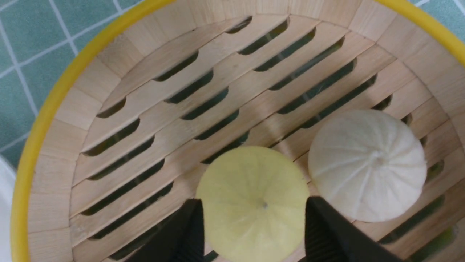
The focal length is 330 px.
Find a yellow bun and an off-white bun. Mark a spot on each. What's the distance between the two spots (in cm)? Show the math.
Yellow bun: at (252, 203), depth ≈ 13.9 cm
Off-white bun: at (367, 165), depth ≈ 13.8 cm
Difference across the image ≈ 5.0 cm
Depth difference = 13.9 − 13.8 = 0.1 cm
Total distance = √(difference across the image² + depth difference²) = √(5.0² + 0.1²) = 5.0 cm
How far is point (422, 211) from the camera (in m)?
0.172
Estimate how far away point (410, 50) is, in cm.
16.6
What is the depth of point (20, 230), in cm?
14.5
